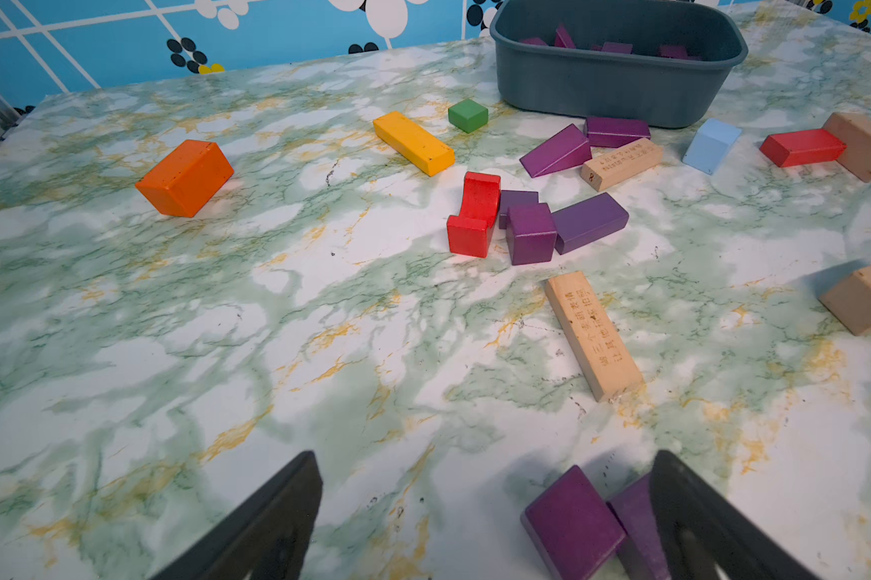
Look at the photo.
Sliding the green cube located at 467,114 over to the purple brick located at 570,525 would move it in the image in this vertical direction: down.
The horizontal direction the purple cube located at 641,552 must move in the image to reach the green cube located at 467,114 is left.
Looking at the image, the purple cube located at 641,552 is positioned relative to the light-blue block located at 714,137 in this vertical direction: down.
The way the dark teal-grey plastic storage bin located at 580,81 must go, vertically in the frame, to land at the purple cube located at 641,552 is down.
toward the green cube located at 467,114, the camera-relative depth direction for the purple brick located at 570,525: farther
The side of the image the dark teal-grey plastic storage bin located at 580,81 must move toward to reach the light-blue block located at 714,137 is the right.
